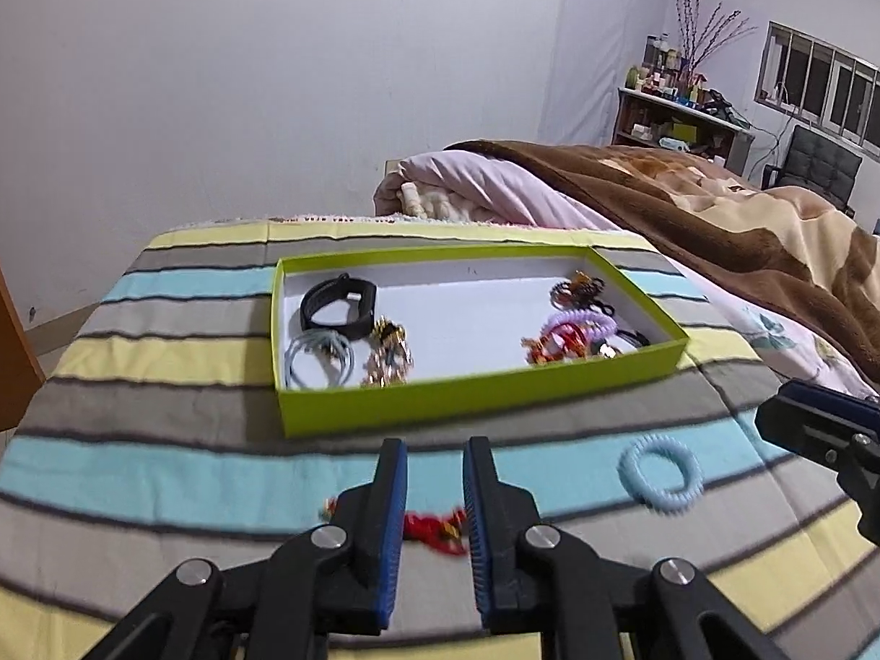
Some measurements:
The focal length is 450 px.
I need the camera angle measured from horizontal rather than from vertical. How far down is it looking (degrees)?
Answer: around 36°
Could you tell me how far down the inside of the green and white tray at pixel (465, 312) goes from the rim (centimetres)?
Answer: around 3.0cm
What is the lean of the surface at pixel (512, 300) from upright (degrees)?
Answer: around 88°
